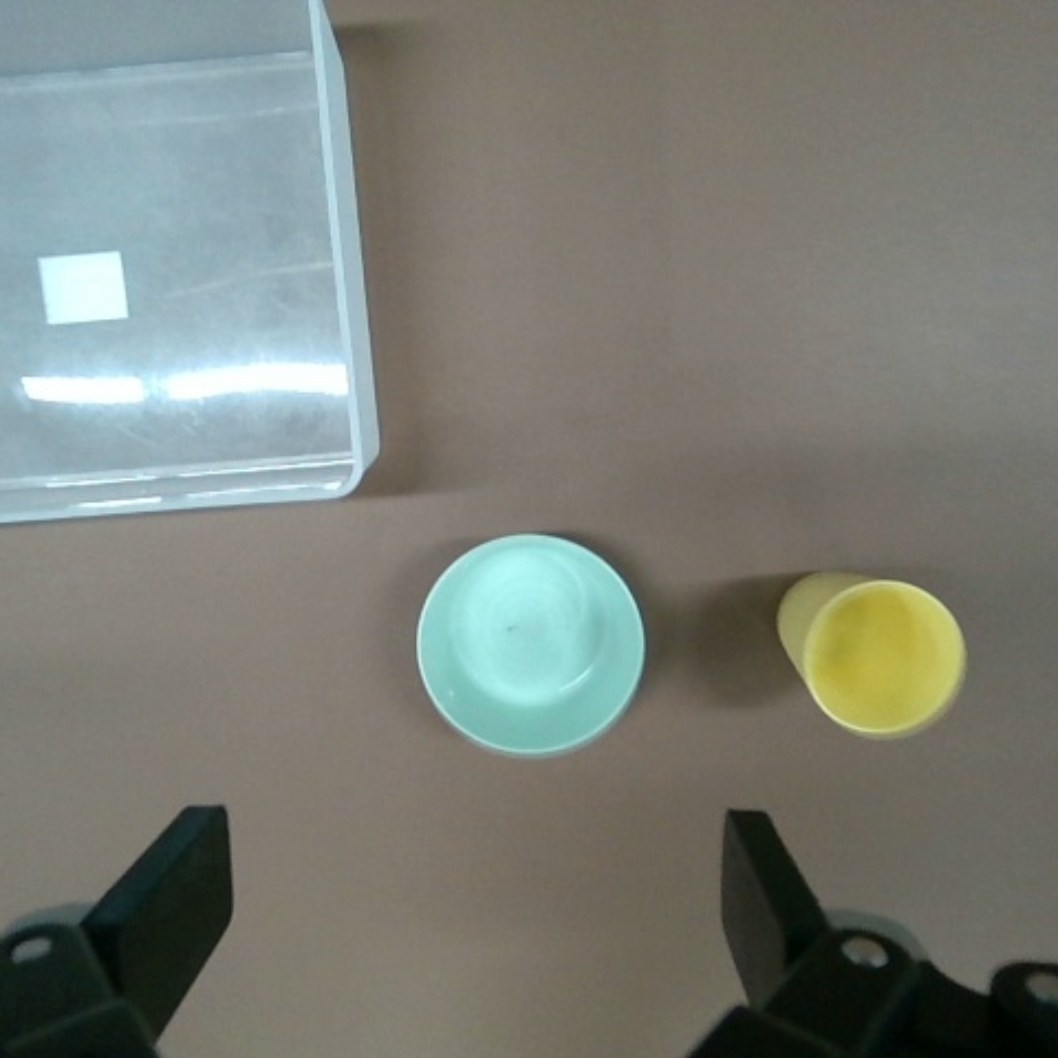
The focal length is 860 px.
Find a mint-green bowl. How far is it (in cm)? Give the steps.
Pixel: (530, 644)
Edge pixels: (417, 646), (642, 646)
Size in pixels = 642 - 417 = 225 px
Physical size ~ 12.4 cm
Depth = focal length * physical size / size in pixels = 860 * 12.4 / 225 = 47.4 cm
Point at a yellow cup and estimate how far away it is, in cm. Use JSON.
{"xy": [878, 651], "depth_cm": 46.4}
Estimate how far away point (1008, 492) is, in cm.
48.1
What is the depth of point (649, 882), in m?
0.52
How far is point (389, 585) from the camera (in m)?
0.49
